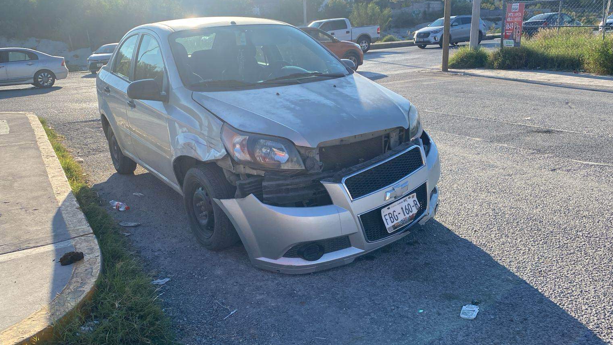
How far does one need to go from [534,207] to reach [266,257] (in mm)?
2591

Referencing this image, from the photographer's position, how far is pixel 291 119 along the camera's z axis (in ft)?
11.9

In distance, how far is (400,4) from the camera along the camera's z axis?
62580mm

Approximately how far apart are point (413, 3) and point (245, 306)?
64309 millimetres

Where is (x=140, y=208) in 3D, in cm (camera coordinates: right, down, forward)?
(-169, 36, 537)

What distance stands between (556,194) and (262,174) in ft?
10.0

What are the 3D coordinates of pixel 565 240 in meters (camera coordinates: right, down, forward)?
(1.98, 0.52, 4.01)

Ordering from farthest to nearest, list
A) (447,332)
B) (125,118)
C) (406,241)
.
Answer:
1. (125,118)
2. (406,241)
3. (447,332)

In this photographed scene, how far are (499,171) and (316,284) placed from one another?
3.17 metres

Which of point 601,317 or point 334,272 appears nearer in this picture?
point 601,317

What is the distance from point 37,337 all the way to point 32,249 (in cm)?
136

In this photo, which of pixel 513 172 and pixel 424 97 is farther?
pixel 424 97

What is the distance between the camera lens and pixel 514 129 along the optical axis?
7.76 meters

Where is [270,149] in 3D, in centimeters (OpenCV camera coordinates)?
(-24, -15, 352)

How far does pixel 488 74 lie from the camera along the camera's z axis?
14.8m

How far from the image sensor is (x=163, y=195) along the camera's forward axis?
573 centimetres

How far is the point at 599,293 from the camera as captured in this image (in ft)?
10.7

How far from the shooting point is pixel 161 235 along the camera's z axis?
463cm

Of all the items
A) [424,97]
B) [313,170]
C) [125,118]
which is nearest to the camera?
[313,170]

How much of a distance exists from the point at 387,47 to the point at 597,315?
30111 millimetres

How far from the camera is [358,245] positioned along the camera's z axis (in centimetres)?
357

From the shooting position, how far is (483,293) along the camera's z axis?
3357 millimetres

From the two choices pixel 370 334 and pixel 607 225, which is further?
pixel 607 225
